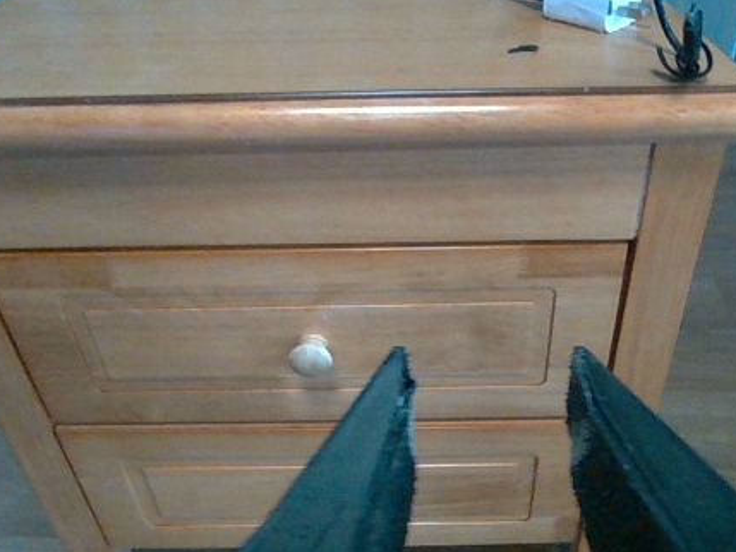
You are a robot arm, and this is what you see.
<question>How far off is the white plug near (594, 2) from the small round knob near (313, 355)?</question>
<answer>about 10.4 inches</answer>
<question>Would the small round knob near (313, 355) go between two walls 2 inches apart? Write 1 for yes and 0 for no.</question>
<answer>1</answer>
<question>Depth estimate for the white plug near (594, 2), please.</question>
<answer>about 15.7 inches</answer>
